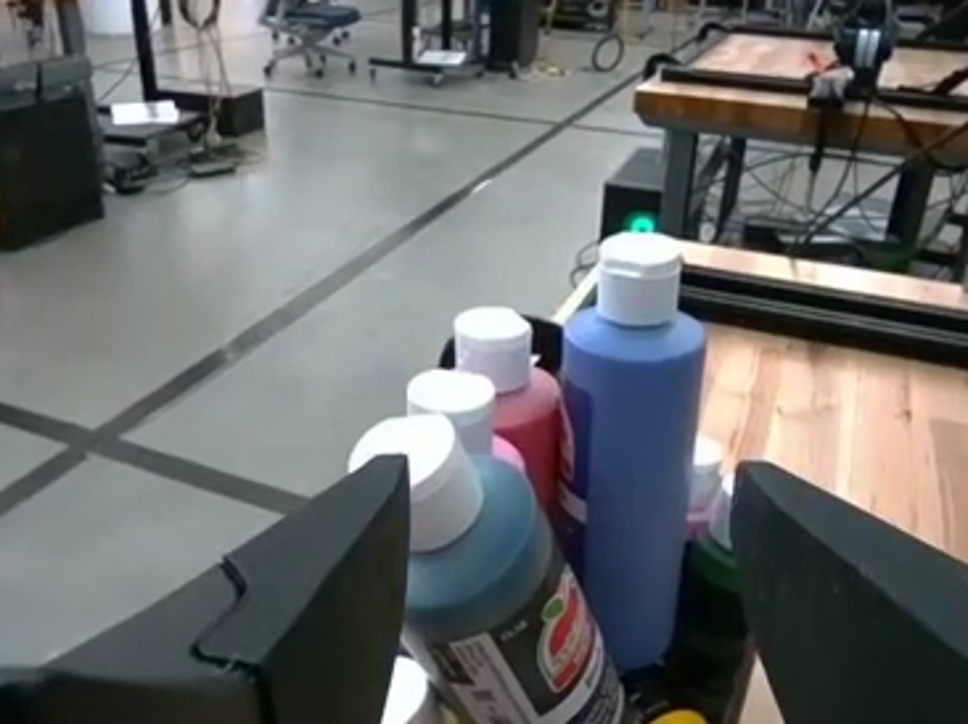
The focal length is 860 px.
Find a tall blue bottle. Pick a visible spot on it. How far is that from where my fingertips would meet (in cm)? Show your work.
Where the fingertips would meet: pixel (576, 513), depth ≈ 11.0 cm
Tall blue bottle: pixel (630, 339), depth ≈ 28.3 cm
Ahead = object depth - fingertip depth = 28.3 - 11.0 = 17.3 cm
Right of the fingertips ≈ 3.4 cm
Down from the fingertips ≈ -2.7 cm
Total distance = √(ahead² + right² + down²) = √(17.3² + 3.4² + (-2.7)²) = 17.8 cm
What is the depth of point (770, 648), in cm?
9.3
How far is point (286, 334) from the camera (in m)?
2.590
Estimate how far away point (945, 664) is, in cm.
6.4
